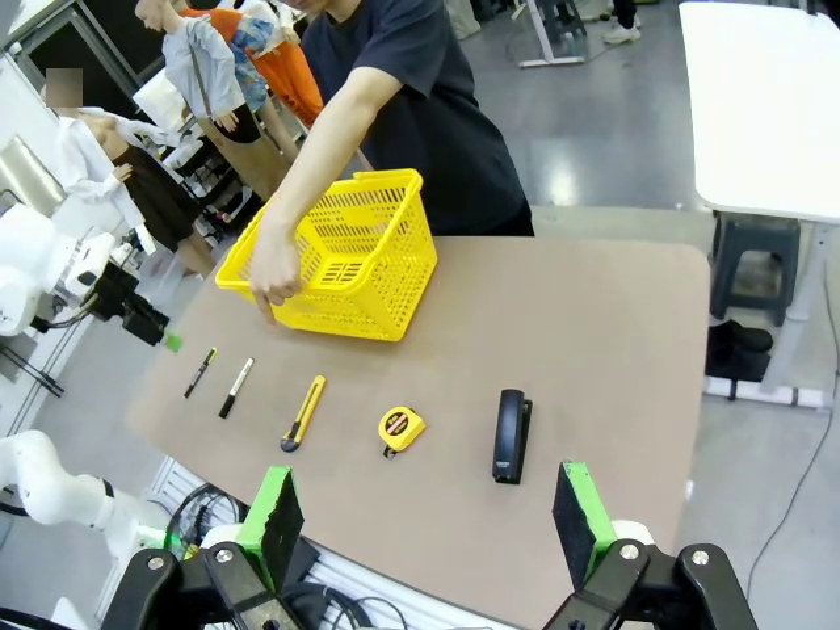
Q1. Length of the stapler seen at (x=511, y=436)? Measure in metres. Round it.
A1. 0.12 metres

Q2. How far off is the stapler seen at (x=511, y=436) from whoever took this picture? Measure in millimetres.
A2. 574 millimetres

